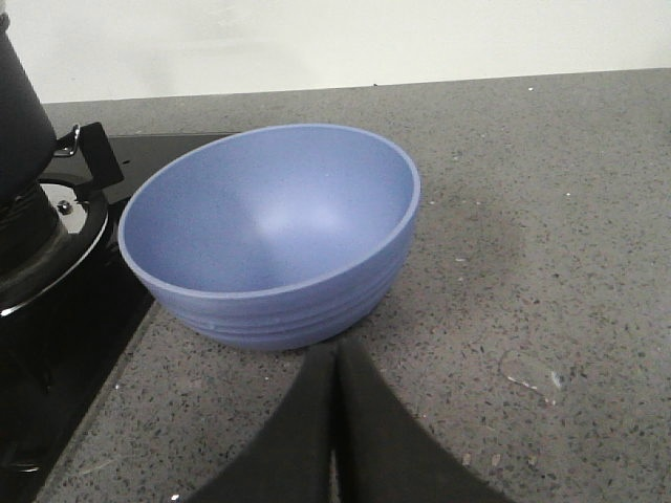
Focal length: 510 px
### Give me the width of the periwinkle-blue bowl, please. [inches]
Close to 5.3 in.

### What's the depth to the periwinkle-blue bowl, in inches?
Somewhere near 12.9 in.

